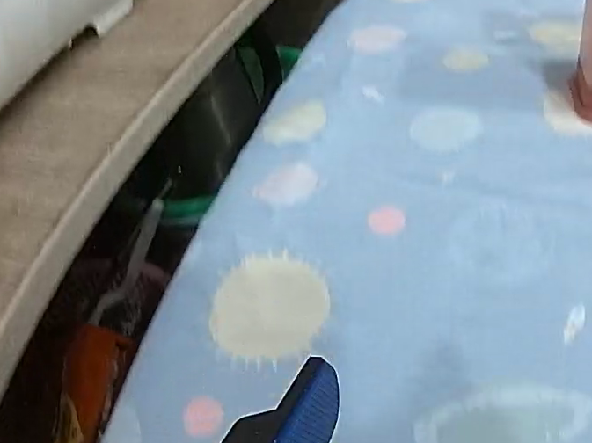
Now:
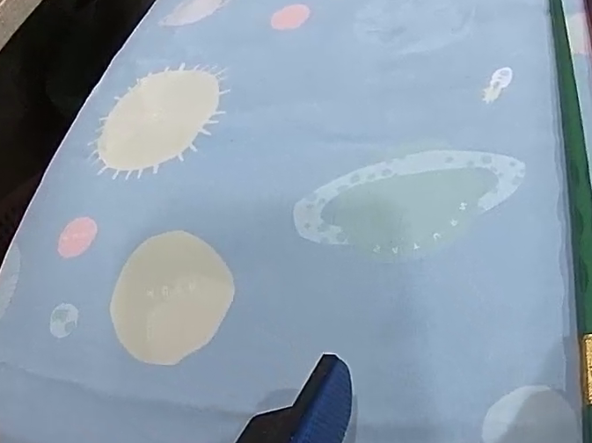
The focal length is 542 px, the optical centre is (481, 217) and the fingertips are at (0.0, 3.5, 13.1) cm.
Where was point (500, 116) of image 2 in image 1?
[575, 355]
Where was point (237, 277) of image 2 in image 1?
out of view
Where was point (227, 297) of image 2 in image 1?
out of view
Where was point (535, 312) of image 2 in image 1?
out of view
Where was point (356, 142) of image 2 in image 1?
[461, 370]
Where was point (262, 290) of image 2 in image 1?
out of view
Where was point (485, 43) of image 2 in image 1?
[562, 278]
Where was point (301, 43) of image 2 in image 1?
[400, 255]
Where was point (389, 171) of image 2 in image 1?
[490, 402]
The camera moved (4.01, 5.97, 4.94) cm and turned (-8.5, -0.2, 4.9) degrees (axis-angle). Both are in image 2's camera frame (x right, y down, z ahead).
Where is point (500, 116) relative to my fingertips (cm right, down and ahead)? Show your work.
Same point in image 1: (575, 355)
Lens distortion: small
Corrected for the turn = (575, 355) rotated by (8.5, 0.2, -4.9) degrees = (582, 264)
Shift in y = 264 - 116 = 148 px
Pixels from centre = 264 - 217 = 47 px
Depth = (focal length * move down - pixels from centre * move ahead) / shift = (542 * 5.97 - 47 * 4.94) / 148 = (3235.74 - 232.18) / 148 = 3003.56 / 148 = 20.3 cm
Right of the camera = (x - centre x) * depth / focal length = (500 - 481) * 20.3 / 542 = 0.7 cm
Down from the camera = (y - centre y) * depth / focal length = (116 - 217) * 20.3 / 542 = -3.8 cm
From the fingertips = (right, down, depth) - fingertips = (0.7, -3.8, 20.3) - (0.0, 3.5, 13.1) = (0.7, -7.3, 7.2) cm
Would closing now pinch that exact spot? no
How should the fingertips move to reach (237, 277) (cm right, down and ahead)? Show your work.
Same point in image 1: out of view, so can't triangulate
Depth by eye ~ 15.8 cm
Right of the camera ~ -7.7 cm
Down from the camera ~ 1.9 cm
From the fingertips = (right, down, depth) - fingertips = (-7.7, 1.9, 15.8) - (0.0, 3.5, 13.1) = (-7.7, -1.6, 2.7) cm
Would closing now pinch that exact spot? no
